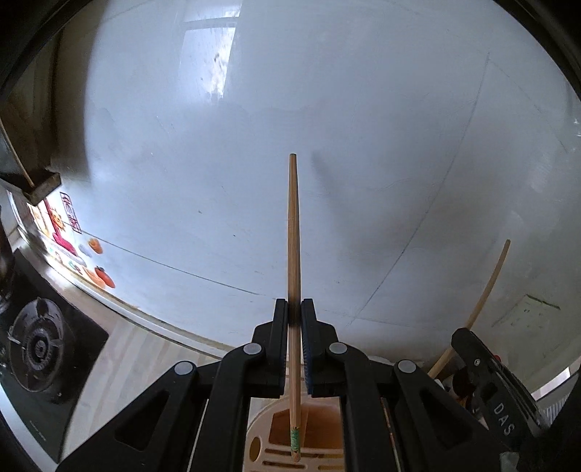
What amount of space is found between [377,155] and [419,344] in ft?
0.95

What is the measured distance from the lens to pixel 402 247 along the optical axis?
179 mm

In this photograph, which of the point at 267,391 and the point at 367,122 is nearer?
the point at 267,391

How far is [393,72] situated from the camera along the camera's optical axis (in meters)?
0.10

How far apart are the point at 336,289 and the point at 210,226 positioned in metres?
0.14

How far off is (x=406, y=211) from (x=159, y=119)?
0.685ft

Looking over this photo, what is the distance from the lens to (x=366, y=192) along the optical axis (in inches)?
6.02

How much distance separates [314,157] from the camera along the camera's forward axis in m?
0.14

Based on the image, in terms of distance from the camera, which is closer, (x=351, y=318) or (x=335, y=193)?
(x=335, y=193)

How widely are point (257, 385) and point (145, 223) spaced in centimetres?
21.8

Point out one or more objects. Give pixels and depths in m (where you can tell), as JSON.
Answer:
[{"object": "gas stove", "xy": [36, 349]}, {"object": "white tiled wall", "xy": [327, 109], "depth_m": 0.119}, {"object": "beige utensil holder", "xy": [261, 447]}, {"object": "light wooden chopstick", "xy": [293, 225], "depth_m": 0.129}]

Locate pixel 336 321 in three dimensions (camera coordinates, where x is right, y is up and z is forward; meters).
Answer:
(0.049, -0.088, 0.256)

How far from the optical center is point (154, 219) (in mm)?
196

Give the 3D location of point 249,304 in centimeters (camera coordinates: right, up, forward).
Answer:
(-5.7, -6.7, 25.9)

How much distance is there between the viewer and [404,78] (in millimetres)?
96

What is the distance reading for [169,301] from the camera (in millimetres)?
296

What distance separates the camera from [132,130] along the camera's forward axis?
13.4cm

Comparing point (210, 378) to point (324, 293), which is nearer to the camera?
point (210, 378)
